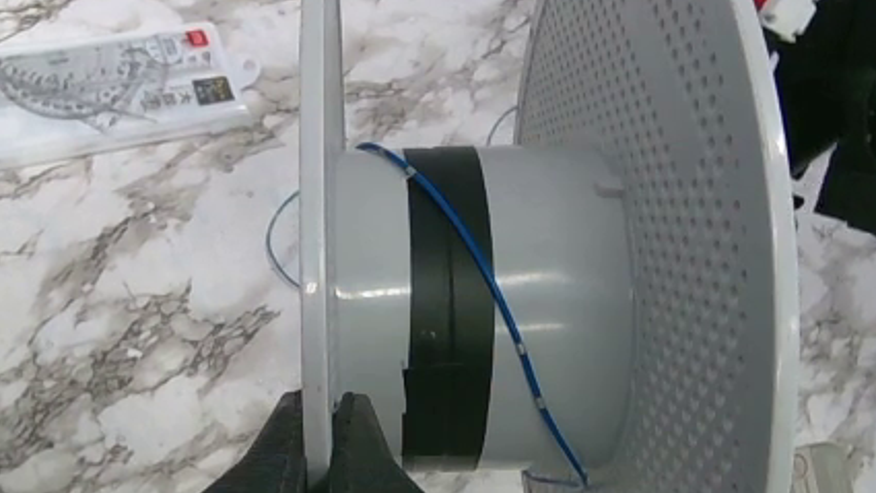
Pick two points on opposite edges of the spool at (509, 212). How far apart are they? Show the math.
Real size ≈ 6.8 cm
Edge pixels: (301, 212), (792, 212)
Size in the image = 792 - 301 = 491 px
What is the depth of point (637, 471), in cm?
15.6
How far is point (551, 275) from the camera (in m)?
0.16
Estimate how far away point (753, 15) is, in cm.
11.9
